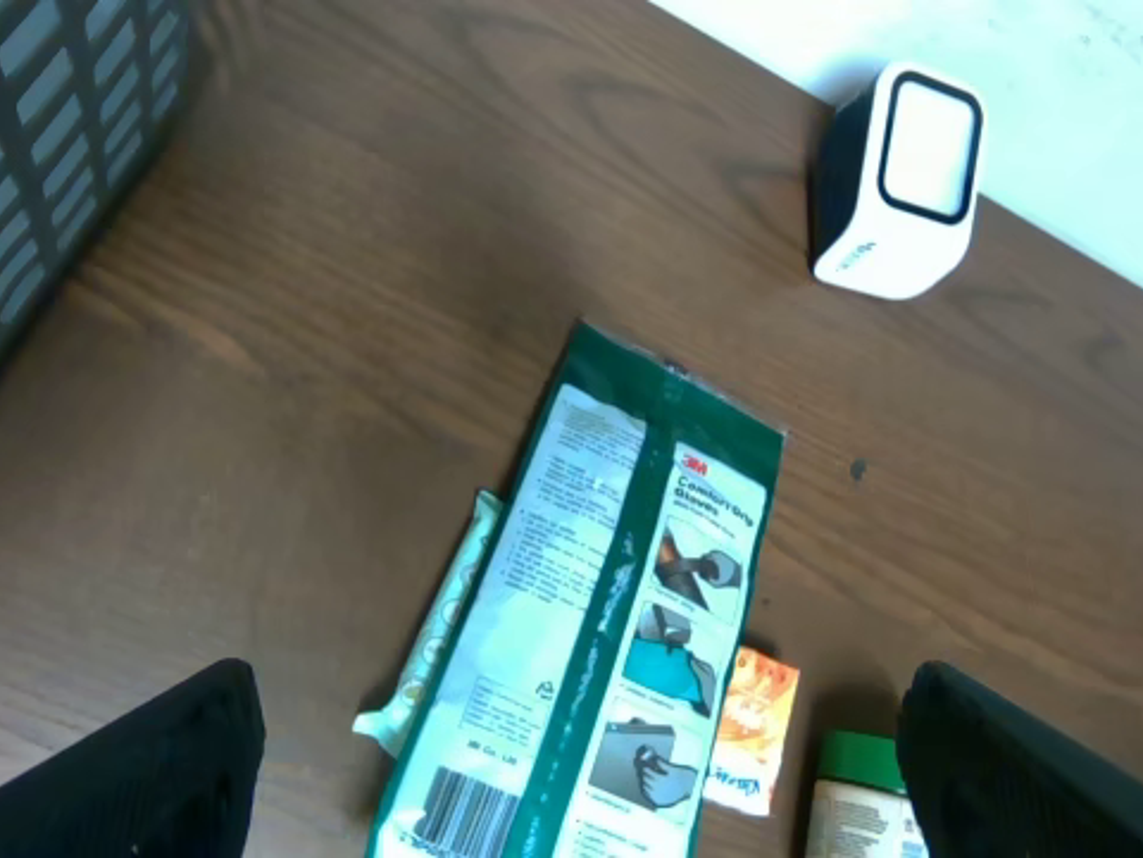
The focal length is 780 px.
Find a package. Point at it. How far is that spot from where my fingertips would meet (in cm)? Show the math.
Where the fingertips would meet: at (566, 704), depth: about 9.5 cm
Package: at (556, 754), depth: about 32.9 cm
Ahead = object depth - fingertip depth = 32.9 - 9.5 = 23.4 cm
Right of the fingertips: about -0.7 cm
Down from the fingertips: about 10.4 cm
Distance = sqrt(ahead^2 + right^2 + down^2) = sqrt(23.4^2 + (-0.7)^2 + 10.4^2) = 25.6 cm
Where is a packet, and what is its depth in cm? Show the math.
Pixel: (763, 689)
Opposite edges: (735, 808), (768, 659)
Size in pixels = sqrt((768 - 735)^2 + (808 - 659)^2) = 153 px
Actual size: about 7.3 cm
Depth = focal length * actual size / size in pixels = 780 * 7.3 / 153 = 37.2 cm
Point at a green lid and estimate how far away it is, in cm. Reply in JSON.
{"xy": [858, 759], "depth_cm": 38.0}
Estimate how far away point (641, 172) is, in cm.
48.8
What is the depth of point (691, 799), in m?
0.34
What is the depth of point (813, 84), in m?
0.56
